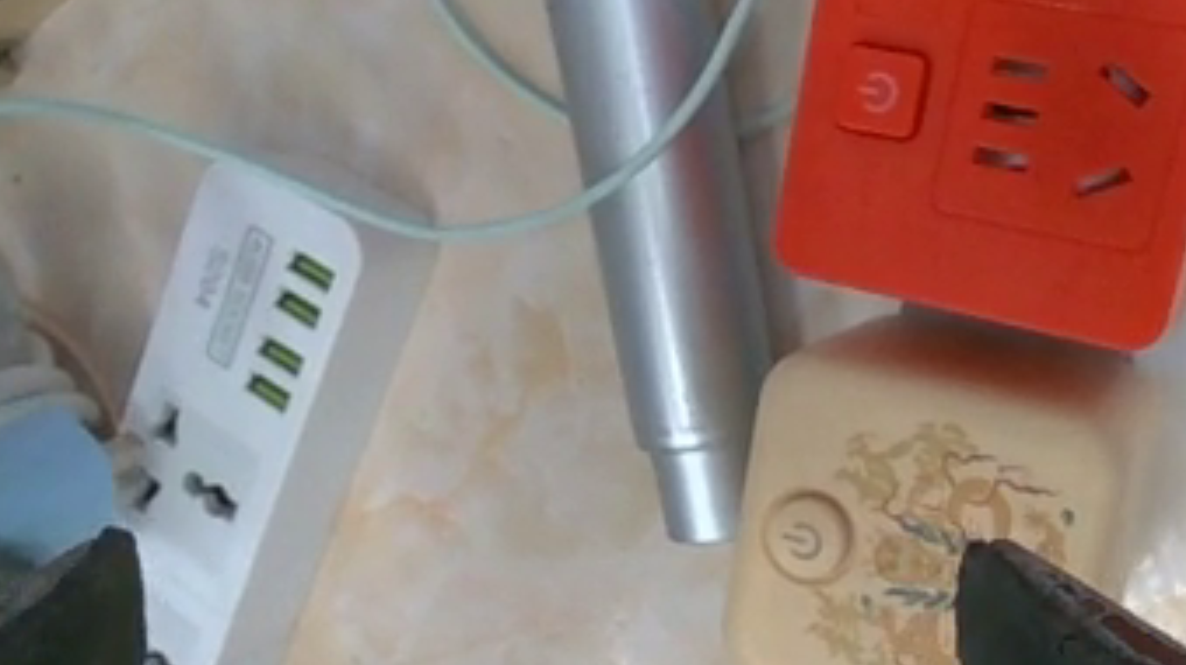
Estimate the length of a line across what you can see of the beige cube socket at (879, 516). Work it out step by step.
Real span ≈ 5.6 cm
Edges: (747, 492), (1118, 560)
Span in pixels = sqrt((1118 - 747)^2 + (560 - 492)^2) = 377 px
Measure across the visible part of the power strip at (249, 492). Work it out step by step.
Real span ≈ 5.2 cm
Edges: (130, 447), (329, 523)
Span in pixels = sqrt((329 - 130)^2 + (523 - 447)^2) = 213 px
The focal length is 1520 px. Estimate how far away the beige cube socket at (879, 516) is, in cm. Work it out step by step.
Distance = focal length * real span / span in pixels = 1520 * 5.6 / 377 = 22.6 cm
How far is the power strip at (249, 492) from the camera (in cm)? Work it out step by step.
Distance = focal length * real span / span in pixels = 1520 * 5.2 / 213 = 37.1 cm
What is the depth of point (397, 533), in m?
0.377
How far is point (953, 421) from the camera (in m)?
0.225
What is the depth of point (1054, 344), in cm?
24.0
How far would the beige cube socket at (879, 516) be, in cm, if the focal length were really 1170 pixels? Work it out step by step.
Distance = focal length * real span / span in pixels = 1170 * 5.6 / 377 = 17.4 cm
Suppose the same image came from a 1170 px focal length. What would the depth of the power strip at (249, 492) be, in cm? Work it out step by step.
Distance = focal length * real span / span in pixels = 1170 * 5.2 / 213 = 28.6 cm
